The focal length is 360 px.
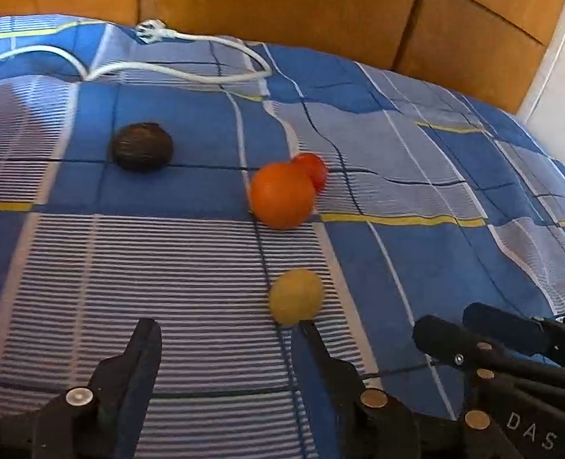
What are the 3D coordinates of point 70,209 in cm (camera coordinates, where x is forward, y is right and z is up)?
(18.3, -12.2, 1.2)

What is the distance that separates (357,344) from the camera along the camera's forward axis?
173 mm

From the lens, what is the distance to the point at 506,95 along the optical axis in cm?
62.6

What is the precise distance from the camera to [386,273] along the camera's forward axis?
8.44 inches

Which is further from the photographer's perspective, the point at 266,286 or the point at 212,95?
the point at 212,95

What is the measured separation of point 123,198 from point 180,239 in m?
0.05

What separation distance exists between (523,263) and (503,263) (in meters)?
0.02

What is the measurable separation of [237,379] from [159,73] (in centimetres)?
25.6

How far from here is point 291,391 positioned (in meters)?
0.15

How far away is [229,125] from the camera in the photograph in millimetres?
273

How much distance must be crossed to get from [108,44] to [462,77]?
587 mm

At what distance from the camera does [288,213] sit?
0.664ft

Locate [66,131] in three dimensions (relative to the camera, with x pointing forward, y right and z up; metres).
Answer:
(0.230, -0.160, 0.076)

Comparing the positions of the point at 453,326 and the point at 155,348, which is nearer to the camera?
the point at 155,348

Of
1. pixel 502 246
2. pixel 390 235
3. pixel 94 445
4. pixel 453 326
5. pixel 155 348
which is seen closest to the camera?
pixel 94 445

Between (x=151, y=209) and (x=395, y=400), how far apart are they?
0.558 feet

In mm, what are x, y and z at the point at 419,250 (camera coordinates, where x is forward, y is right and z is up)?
(238, 96, -14)

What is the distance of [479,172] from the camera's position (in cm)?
35.5

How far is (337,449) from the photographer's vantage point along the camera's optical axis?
0.221 feet

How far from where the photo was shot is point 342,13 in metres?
0.45

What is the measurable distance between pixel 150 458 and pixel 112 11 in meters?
0.47

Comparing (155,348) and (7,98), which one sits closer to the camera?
(155,348)

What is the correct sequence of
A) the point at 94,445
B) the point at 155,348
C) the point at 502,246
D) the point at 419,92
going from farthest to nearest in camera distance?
the point at 419,92 > the point at 502,246 > the point at 155,348 > the point at 94,445
